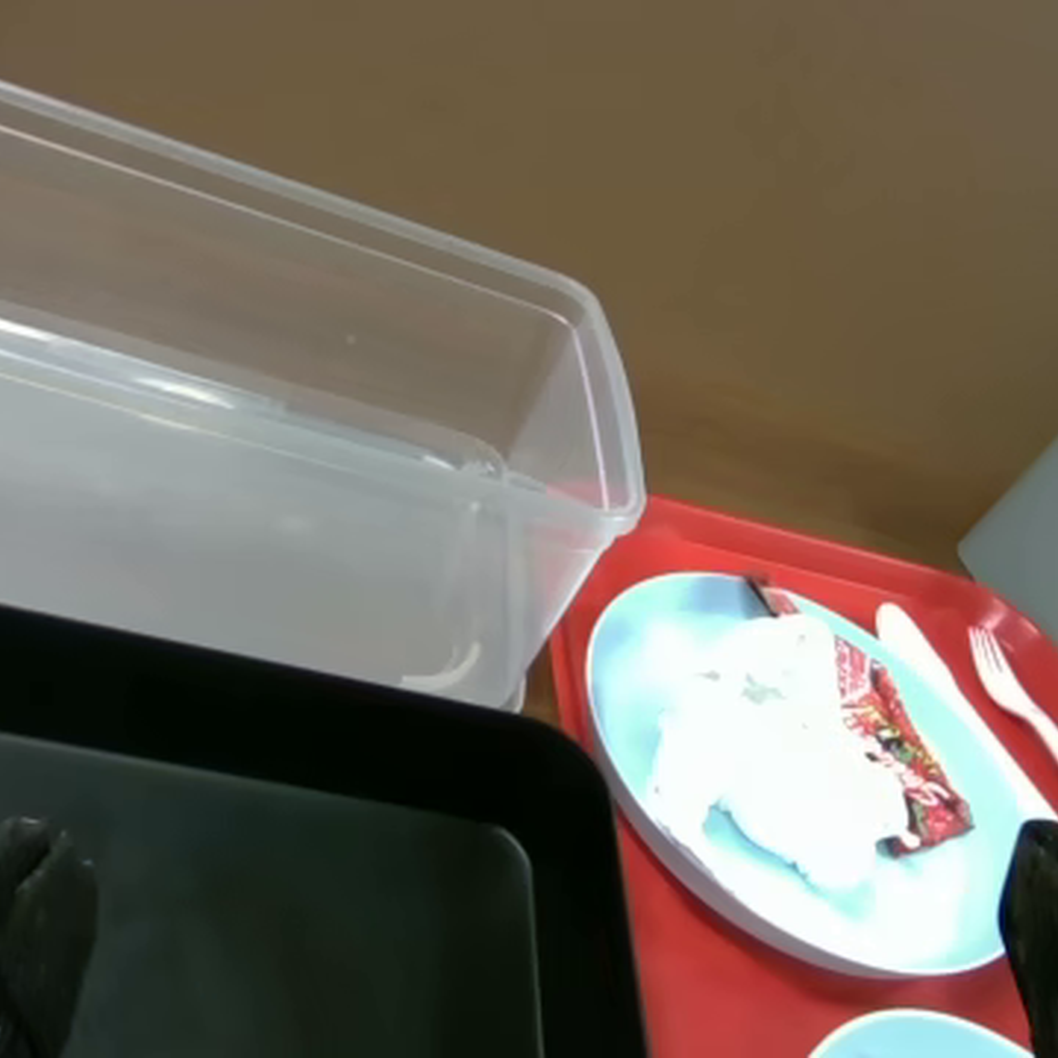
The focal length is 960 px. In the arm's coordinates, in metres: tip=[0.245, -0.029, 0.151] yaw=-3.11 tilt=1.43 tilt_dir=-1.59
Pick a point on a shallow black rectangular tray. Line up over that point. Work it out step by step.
Shallow black rectangular tray: pixel (198, 856)
Where the gripper would land: below the image
Error right in the image ≈ -0.040 m
Error up in the image ≈ 0.102 m
Image right, in the arm's axes = (cos(yaw), sin(yaw)) = (cos(-3.11), sin(-3.11)) = (-1.000, -0.032)
Image up, in the arm's axes = (-sin(yaw), cos(yaw)) = (0.032, -1.000)
Move = error right × image right + error up × image up = -0.040 × (-1.000, -0.032) + 0.102 × (0.032, -1.000) = (0.043, -0.101) m
Goal = tip + move = (0.245, -0.029) + (0.043, -0.101) = (0.288, -0.130) m
Length of the move = √(0.043² + (-0.101)²) = 0.110 m
Already lined up (within 0.02 m)? 0.110 ≥ 0.02, so no
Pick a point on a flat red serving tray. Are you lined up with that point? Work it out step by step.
Flat red serving tray: pixel (783, 545)
Where the gripper would land: below the image
Error right in the image ≈ 0.186 m
Error up in the image ≈ 0.345 m
Image right, in the arm's axes = (cos(yaw), sin(yaw)) = (cos(-3.11), sin(-3.11)) = (-1.000, -0.032)
Image up, in the arm's axes = (-sin(yaw), cos(yaw)) = (0.032, -1.000)
Move = error right × image right + error up × image up = 0.186 × (-1.000, -0.032) + 0.345 × (0.032, -1.000) = (-0.175, -0.351) m
Goal = tip + move = (0.245, -0.029) + (-0.175, -0.351) = (0.070, -0.380) m
Length of the move = √((-0.175)² + (-0.351)²) = 0.392 m
Lined up (within 0.02 m)? 0.392 ≥ 0.02, so no
